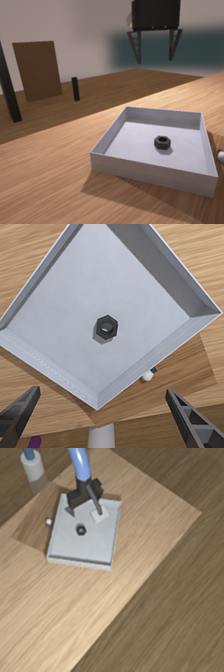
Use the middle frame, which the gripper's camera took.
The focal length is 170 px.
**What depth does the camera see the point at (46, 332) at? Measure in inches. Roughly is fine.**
Close to 13 inches.

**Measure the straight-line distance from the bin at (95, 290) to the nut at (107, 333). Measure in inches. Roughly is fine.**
Just about 3 inches.

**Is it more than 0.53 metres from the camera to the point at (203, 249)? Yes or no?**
no

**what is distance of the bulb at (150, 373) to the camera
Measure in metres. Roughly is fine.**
Maybe 0.37 metres.

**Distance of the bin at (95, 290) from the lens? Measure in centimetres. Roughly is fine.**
Roughly 31 centimetres from the viewpoint.

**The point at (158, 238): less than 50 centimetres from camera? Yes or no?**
yes

